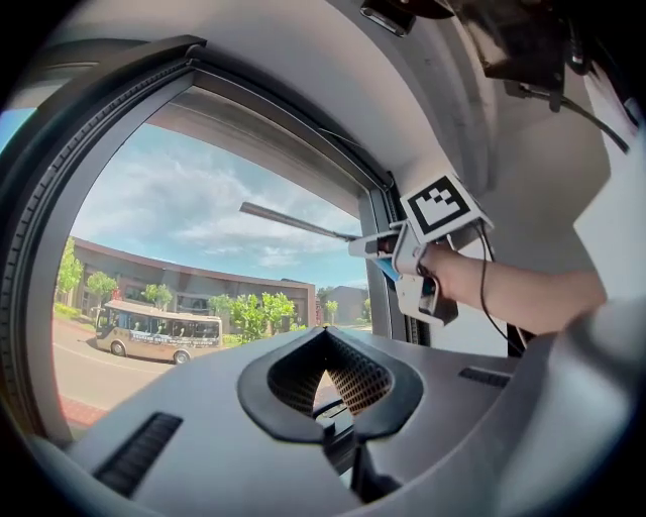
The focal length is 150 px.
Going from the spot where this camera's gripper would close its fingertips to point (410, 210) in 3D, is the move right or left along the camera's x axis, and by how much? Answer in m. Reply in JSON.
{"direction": "right", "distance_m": 0.082}

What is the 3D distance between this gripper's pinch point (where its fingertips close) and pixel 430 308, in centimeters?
11.1

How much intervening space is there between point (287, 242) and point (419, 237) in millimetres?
399

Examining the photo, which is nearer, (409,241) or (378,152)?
(409,241)

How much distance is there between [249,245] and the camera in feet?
1.34

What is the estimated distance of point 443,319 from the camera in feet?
0.43

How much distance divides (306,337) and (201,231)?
1.364 ft

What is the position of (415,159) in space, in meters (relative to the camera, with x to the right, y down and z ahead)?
(0.388, -0.397, 0.529)

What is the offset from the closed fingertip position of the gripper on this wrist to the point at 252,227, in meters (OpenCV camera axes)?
(-0.214, -0.126, 0.306)

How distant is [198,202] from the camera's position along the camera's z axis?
331mm

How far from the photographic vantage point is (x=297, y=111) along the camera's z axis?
1.004 feet

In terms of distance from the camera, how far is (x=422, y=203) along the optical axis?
133mm

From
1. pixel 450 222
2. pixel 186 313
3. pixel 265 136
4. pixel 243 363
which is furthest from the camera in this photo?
pixel 265 136

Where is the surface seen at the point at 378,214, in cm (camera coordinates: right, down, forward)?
(22.3, -15.6, 59.7)

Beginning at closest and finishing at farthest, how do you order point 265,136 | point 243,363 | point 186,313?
point 243,363
point 186,313
point 265,136

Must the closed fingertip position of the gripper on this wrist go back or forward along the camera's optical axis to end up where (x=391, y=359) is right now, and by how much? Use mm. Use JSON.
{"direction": "back", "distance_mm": 50}

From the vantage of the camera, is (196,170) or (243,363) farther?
(196,170)

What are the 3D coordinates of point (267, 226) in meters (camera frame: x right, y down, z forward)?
(-0.169, -0.078, 0.443)

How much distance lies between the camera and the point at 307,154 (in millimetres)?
492

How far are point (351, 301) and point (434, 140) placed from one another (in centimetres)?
71.2

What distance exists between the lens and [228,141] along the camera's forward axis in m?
0.35

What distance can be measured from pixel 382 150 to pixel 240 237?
23.39 inches

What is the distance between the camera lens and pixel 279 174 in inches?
18.16

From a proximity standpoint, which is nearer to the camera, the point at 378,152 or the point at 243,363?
the point at 243,363

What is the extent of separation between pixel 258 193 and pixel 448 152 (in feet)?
2.48

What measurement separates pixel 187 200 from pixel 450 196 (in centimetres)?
52.9

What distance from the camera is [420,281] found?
0.14m
